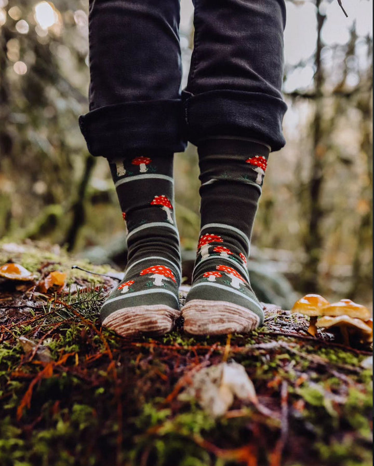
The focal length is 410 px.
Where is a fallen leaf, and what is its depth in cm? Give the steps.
Pixel: (219, 387)
Endpoints: (178, 396), (251, 381)
Apparent size = √((251 - 178)² + (396 - 381)²) = 75 px
Physical size ≈ 6.9 cm
Distance = focal length · physical size / apparent size = 410 · 6.9 / 75 = 37.7 cm
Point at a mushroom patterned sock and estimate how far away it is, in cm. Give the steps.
Pixel: (225, 238)
Endpoints: (217, 333), (235, 139)
Apparent size = √((235 - 217)² + (333 - 139)²) = 195 px
Physical size ≈ 27.5 cm
Distance = focal length · physical size / apparent size = 410 · 27.5 / 195 = 57.8 cm
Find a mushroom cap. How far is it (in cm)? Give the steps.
Pixel: (346, 310)
Endpoints: (323, 307), (369, 312)
Apparent size = √((369 - 323)² + (312 - 307)²) = 46 px
Physical size ≈ 5.2 cm
Distance = focal length · physical size / apparent size = 410 · 5.2 / 46 = 46.3 cm
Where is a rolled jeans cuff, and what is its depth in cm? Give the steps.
Pixel: (134, 128)
Endpoints: (82, 132), (182, 124)
Apparent size = √((182 - 82)² + (132 - 124)²) = 100 px
Physical size ≈ 14.1 cm
Distance = focal length · physical size / apparent size = 410 · 14.1 / 100 = 57.8 cm
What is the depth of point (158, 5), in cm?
58.9
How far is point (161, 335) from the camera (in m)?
0.488
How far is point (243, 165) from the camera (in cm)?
57.9
